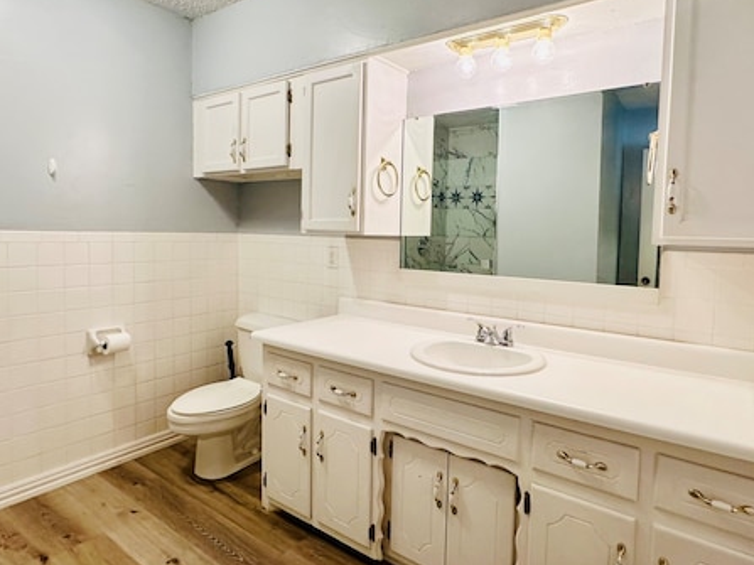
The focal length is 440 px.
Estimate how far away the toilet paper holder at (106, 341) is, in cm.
231.6
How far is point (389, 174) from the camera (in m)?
2.062
